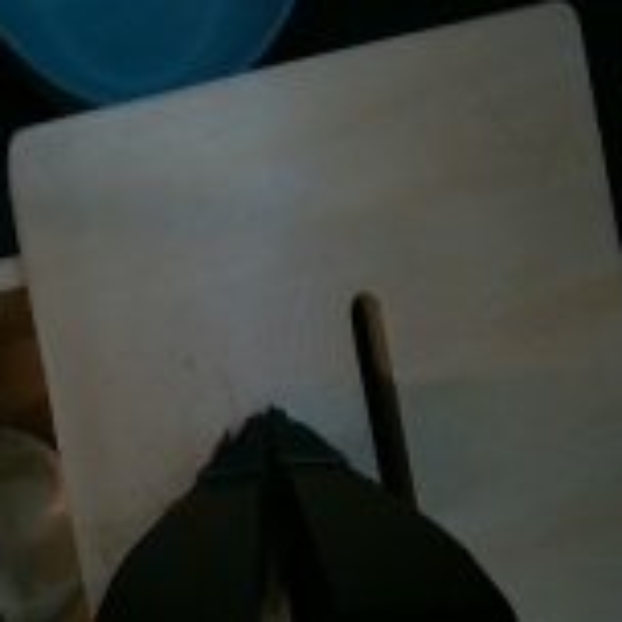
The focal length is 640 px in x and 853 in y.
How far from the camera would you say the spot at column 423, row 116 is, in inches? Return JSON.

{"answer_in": 5.8}

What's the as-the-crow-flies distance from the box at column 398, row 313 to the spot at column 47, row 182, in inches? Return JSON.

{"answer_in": 3.0}

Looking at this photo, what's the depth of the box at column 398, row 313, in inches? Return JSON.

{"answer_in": 5.6}

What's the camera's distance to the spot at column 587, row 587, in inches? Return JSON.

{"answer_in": 6.1}

